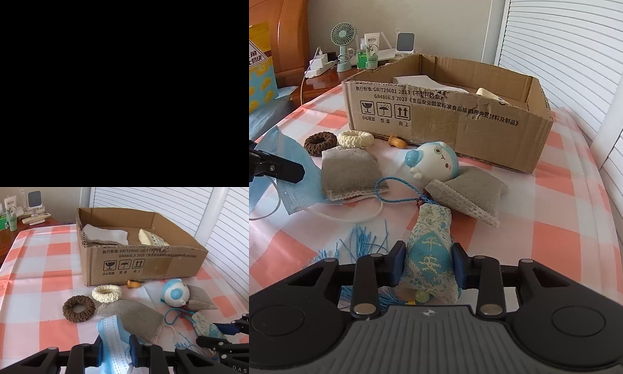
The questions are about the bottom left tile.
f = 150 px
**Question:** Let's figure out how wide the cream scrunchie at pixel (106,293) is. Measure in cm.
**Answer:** My estimate is 4.5 centimetres.

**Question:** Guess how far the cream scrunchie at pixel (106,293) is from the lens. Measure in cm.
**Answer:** Maybe 22.7 centimetres.

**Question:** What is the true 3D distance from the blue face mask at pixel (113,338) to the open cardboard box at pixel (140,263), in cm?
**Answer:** Around 15.5 centimetres, point to point.

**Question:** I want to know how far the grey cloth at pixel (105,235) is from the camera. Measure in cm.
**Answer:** It's roughly 32.7 centimetres from the lens.

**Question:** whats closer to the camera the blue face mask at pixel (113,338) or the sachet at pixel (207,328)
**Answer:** I'd say the blue face mask.

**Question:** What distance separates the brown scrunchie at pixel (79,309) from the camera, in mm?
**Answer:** It's roughly 216 millimetres from the lens.

